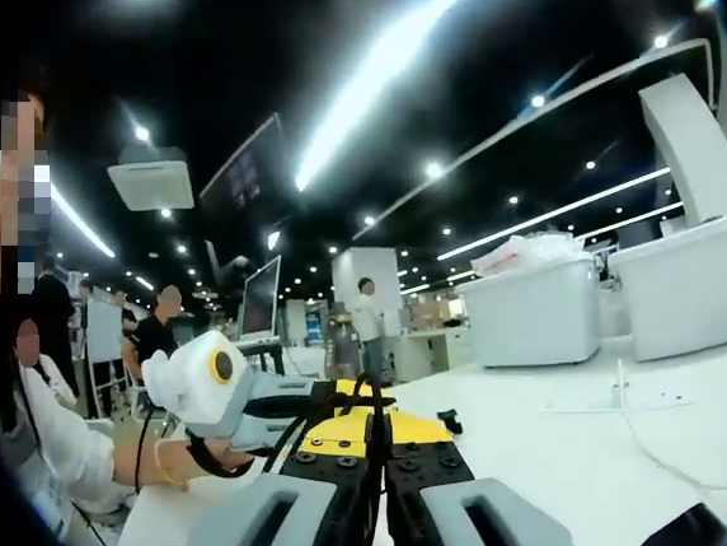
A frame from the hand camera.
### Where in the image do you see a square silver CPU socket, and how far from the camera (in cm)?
There isn't a square silver CPU socket in this view.

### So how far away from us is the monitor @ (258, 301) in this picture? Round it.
88 cm

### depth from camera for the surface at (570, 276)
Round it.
50 cm

